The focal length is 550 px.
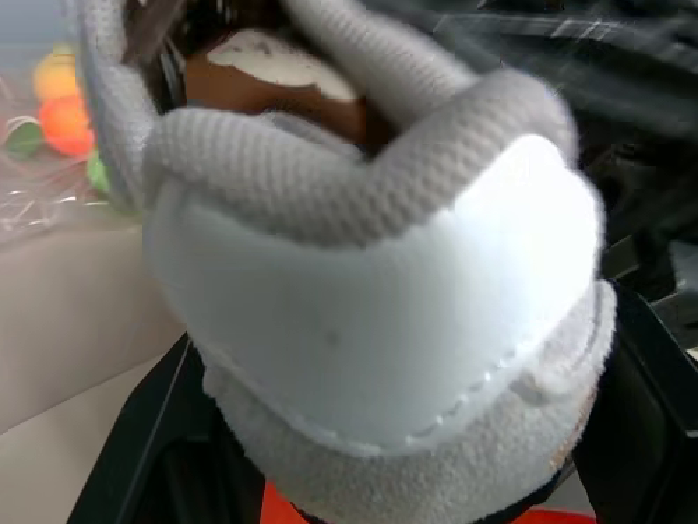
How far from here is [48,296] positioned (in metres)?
0.321

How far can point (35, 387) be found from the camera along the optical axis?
27.4 cm

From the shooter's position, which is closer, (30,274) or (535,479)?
(535,479)

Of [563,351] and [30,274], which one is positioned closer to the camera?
[563,351]

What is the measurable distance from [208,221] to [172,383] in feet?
0.085

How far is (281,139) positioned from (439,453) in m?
0.035

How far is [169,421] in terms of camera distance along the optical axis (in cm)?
6.4

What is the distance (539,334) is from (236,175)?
0.110 feet

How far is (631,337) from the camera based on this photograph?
7.0 cm

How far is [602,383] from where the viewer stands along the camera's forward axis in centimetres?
7.1

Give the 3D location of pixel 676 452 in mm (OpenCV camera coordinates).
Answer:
(37, 21, 60)

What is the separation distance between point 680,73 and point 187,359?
74 mm

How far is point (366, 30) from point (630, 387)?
0.053 metres

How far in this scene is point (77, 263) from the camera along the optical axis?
347 mm

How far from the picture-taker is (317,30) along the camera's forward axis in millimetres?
61

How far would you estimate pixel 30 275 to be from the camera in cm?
32.9

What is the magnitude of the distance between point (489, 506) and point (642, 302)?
0.117 ft

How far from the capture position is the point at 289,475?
0.199 ft

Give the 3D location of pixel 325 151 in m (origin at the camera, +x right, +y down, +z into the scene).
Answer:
(-0.002, -0.011, 0.054)

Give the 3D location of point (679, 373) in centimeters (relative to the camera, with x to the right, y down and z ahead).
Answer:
(4.0, 1.4, 6.5)

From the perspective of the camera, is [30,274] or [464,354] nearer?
[464,354]
